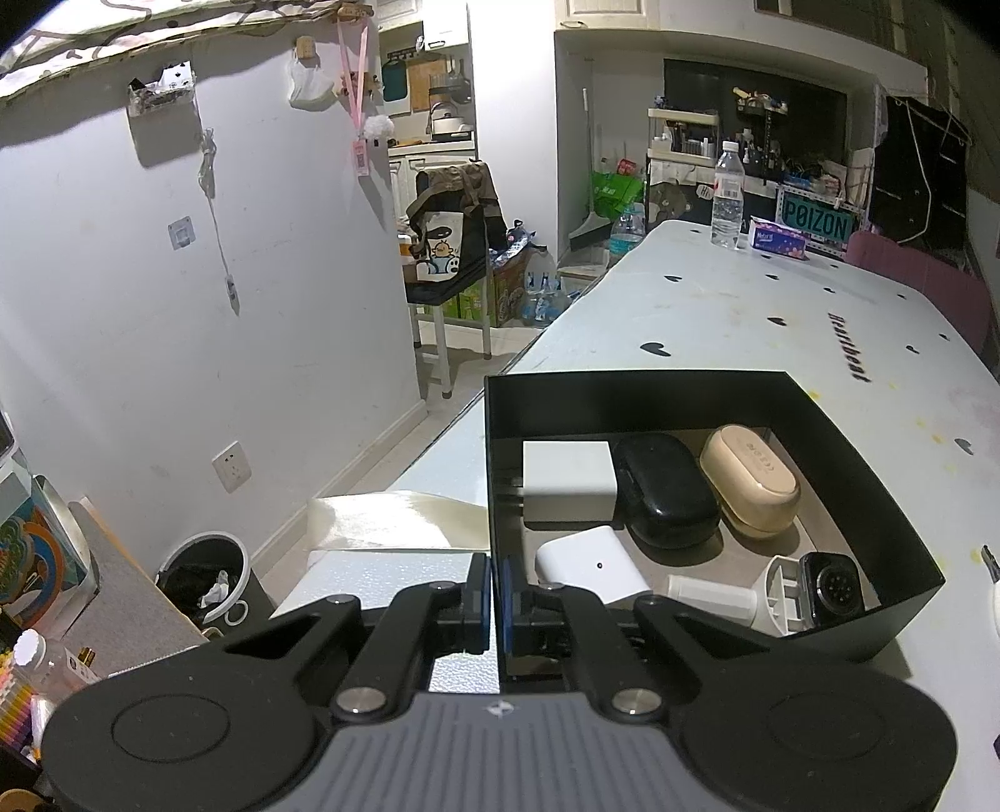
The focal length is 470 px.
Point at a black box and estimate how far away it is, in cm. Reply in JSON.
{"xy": [679, 401], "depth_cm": 27.1}
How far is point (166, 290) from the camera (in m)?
0.689
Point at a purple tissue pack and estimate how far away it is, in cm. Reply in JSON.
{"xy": [772, 238], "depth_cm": 76.5}
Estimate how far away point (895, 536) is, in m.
0.165
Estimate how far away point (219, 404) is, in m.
0.890
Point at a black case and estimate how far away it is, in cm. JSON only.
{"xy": [668, 508], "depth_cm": 22.4}
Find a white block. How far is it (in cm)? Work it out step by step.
Pixel: (570, 483)
Endpoints: (523, 482), (615, 482)
Apparent size = 615 - 523 = 92 px
True size ≈ 4.9 cm
Depth = focal length × true size / apparent size = 470 × 4.9 / 92 = 25.0 cm
